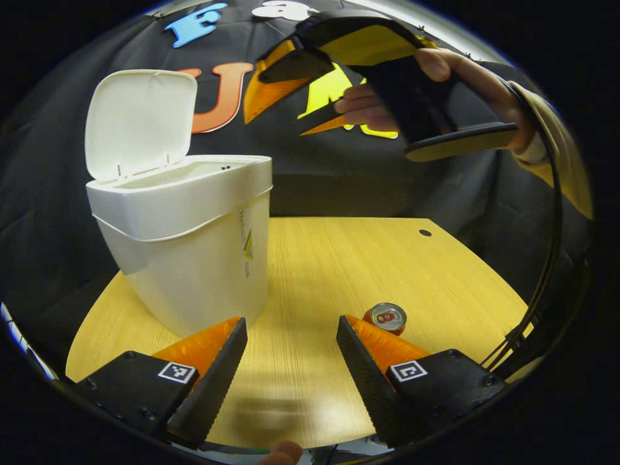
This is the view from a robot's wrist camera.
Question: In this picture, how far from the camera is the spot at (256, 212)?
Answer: 0.223 m, roughly.

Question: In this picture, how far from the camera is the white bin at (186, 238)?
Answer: 0.136 m, roughly.

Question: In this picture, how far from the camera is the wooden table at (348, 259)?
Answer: 0.499 m, roughly.

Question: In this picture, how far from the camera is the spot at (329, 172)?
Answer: 0.598 m, roughly.

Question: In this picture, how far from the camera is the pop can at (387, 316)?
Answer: 0.219 m, roughly.

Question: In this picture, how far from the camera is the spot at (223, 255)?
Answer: 0.180 m, roughly.

